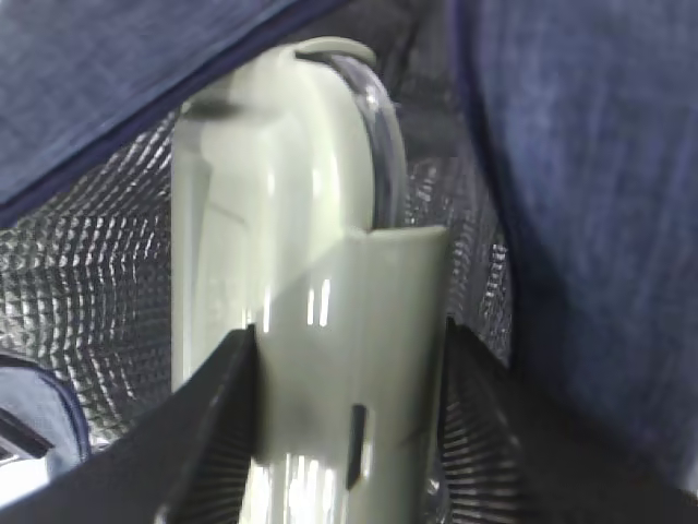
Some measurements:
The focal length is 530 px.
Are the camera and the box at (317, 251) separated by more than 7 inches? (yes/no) No
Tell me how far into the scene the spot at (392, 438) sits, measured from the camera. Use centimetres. 10 centimetres
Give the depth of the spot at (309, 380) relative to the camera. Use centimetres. 10 centimetres
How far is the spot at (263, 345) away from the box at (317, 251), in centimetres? 2 centimetres
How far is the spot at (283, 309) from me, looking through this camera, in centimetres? 10 centimetres
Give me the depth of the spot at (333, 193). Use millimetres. 94 millimetres
